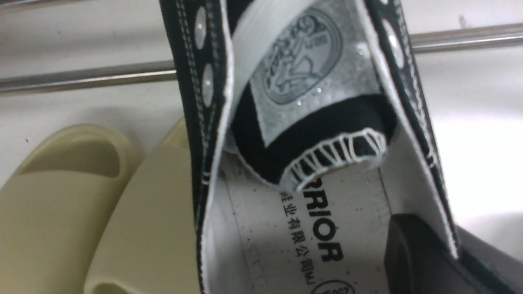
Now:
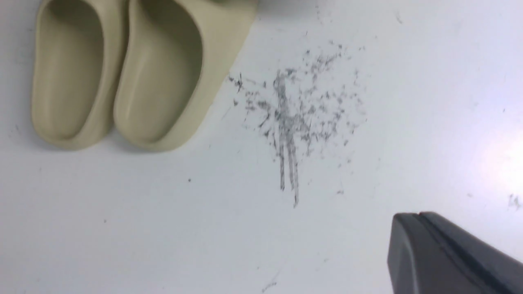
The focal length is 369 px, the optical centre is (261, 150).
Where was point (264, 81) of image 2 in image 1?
out of view
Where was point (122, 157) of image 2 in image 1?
out of view
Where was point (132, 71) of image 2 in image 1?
out of view
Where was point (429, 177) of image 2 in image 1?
out of view
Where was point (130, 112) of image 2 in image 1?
out of view
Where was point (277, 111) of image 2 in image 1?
out of view
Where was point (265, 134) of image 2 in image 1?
out of view
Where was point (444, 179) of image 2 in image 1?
out of view
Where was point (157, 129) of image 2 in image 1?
out of view
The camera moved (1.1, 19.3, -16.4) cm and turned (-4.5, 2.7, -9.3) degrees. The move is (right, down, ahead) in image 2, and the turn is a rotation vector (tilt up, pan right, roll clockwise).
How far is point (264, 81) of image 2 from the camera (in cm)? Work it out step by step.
Same point in image 1: out of view, so can't triangulate
Depth by eye: about 41.0 cm
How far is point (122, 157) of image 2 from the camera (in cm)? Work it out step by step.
Same point in image 1: out of view, so can't triangulate
Depth by eye: about 42.2 cm
